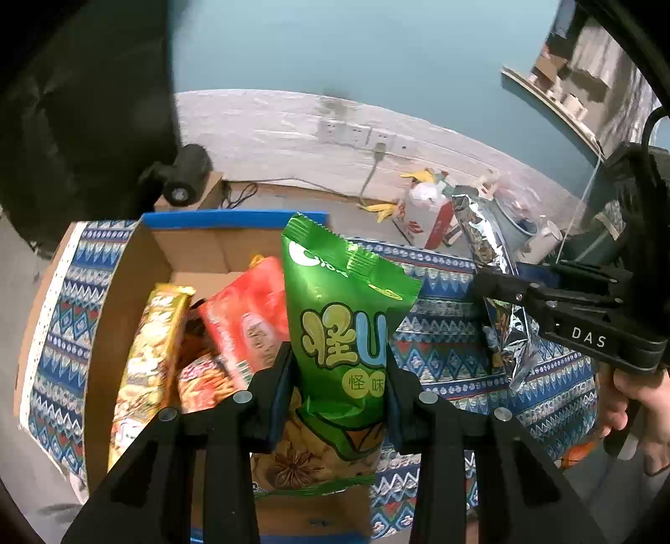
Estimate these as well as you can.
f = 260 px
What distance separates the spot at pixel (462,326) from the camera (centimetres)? 36.3 centimetres
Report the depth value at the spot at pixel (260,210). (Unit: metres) 0.258 metres
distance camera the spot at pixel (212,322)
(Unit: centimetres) 20.5 centimetres
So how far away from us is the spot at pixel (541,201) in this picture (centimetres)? 66.1 centimetres
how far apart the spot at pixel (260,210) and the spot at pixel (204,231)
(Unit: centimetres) 7.3 centimetres
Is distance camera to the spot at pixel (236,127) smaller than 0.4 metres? no
